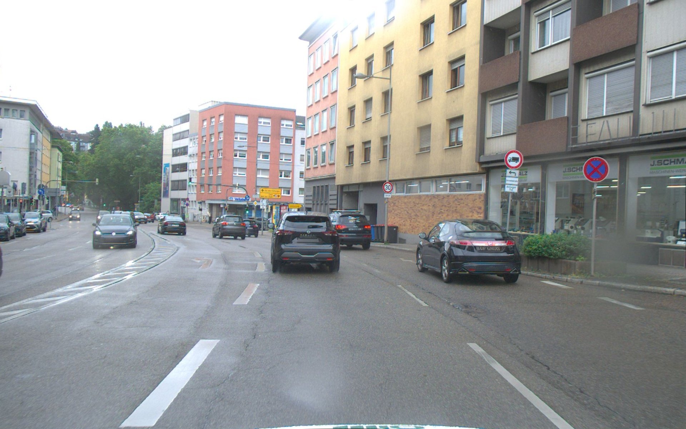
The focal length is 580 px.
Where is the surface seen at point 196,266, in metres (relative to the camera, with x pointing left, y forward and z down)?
(4.45, 16.86, 1.54)

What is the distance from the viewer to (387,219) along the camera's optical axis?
36.8 m

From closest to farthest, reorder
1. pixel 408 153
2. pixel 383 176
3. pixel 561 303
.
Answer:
pixel 561 303, pixel 408 153, pixel 383 176

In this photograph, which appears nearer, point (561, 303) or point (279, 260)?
point (561, 303)

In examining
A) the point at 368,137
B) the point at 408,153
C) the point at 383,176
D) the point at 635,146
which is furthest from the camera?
the point at 368,137

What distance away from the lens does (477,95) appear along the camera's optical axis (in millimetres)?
26412

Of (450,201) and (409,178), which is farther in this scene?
(409,178)

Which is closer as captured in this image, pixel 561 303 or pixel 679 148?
pixel 561 303

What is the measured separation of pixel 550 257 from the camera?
15.4 meters

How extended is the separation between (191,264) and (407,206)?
61.5ft

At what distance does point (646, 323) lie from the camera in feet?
27.7

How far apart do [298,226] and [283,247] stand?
0.64 metres

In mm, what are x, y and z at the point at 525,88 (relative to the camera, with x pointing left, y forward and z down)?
(-7091, 23130, -4674)

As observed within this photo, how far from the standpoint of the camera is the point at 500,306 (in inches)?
387

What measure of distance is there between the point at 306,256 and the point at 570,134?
11.2 m

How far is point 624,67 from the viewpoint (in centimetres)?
1877

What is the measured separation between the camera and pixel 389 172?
35383 mm

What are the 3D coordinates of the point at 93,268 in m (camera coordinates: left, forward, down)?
(6.99, 15.83, 1.51)

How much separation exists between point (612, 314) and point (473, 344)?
332 cm

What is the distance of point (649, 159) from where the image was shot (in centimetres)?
1797

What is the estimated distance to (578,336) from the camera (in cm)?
747

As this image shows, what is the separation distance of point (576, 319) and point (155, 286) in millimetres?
8298

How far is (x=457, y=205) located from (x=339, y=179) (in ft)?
56.4
